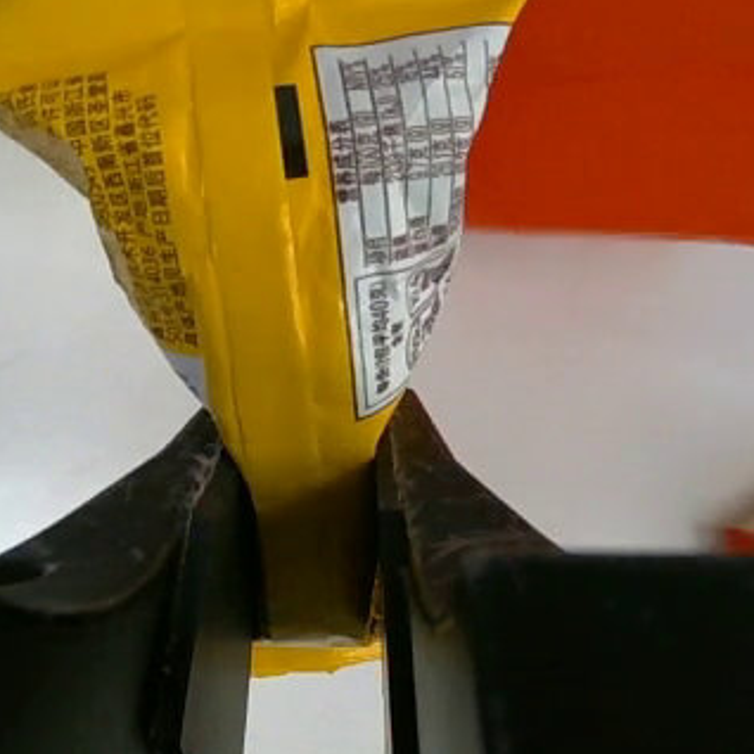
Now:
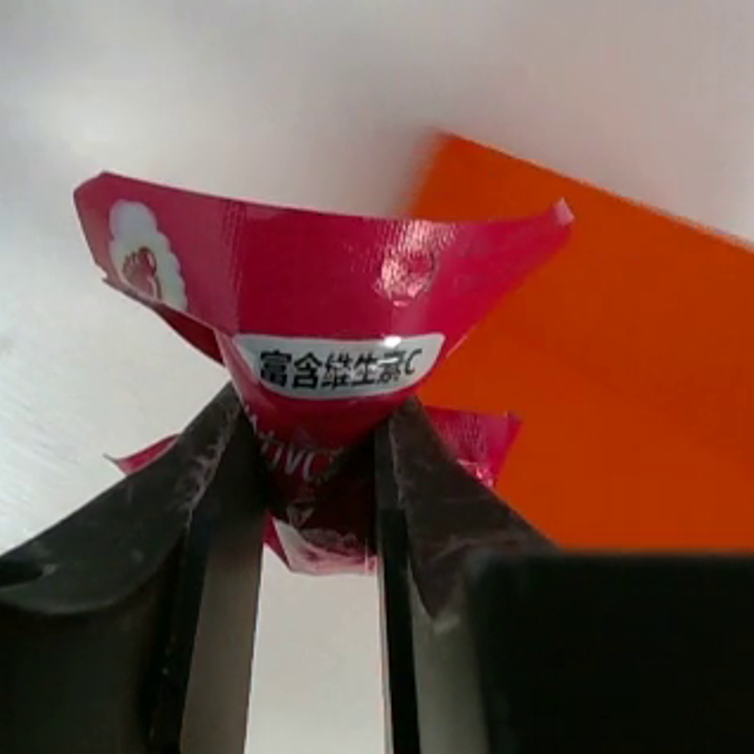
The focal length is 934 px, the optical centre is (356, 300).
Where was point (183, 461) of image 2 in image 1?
on the gripper
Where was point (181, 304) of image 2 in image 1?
moved
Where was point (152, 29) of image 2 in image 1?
out of view
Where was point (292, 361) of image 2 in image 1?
moved
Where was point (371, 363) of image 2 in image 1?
moved
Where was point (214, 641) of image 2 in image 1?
on the gripper
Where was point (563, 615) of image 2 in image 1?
on the gripper
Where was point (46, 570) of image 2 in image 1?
on the gripper
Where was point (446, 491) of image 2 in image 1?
on the gripper
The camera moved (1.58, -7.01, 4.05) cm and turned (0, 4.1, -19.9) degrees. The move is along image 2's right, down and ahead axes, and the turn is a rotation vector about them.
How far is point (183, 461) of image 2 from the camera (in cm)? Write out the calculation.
Match in image 1: it moves with the camera, so can't triangulate
Depth by eye ≈ 10.4 cm
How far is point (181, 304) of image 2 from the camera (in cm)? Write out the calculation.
Match in image 1: it moved, so can't triangulate
Depth by eye ≈ 11.8 cm
